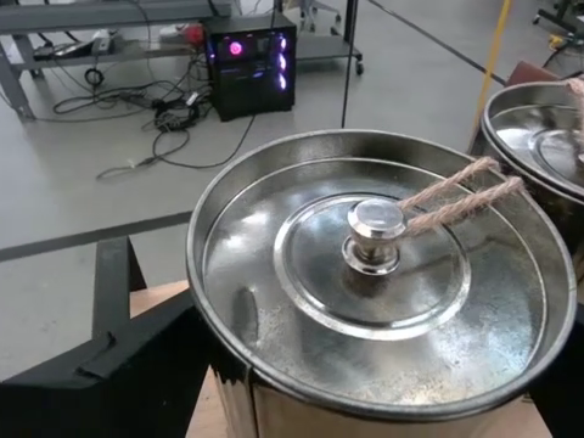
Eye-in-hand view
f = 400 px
How far away does the surface at [456, 111] sit from the point where this was shot (m)?

Approx. 2.47 m

What's nearer the camera in this picture, the surface at [490, 271] or the surface at [400, 118]?

The surface at [490, 271]

Who's farther from the camera here, the surface at [389, 161] or the surface at [20, 332]?

The surface at [20, 332]

Give me the range from the camera to the surface at [276, 217]. (Unit: m)

Approx. 0.11 m

Tell me if the surface at [132, 150] is beyond 1 m from the camera.

Yep

